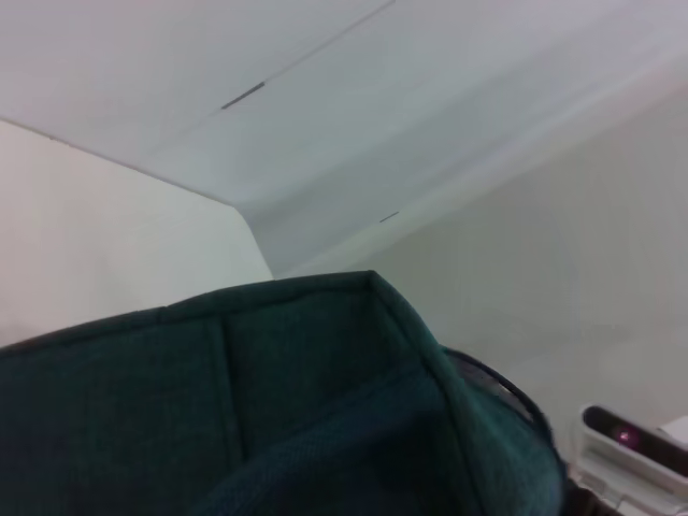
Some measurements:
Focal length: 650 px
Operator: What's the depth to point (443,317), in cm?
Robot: 138.1
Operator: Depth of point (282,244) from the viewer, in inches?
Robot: 40.1
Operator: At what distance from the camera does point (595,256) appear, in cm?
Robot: 131.5
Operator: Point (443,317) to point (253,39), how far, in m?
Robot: 1.003
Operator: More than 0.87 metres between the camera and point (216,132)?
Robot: no
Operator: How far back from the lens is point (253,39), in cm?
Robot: 45.8
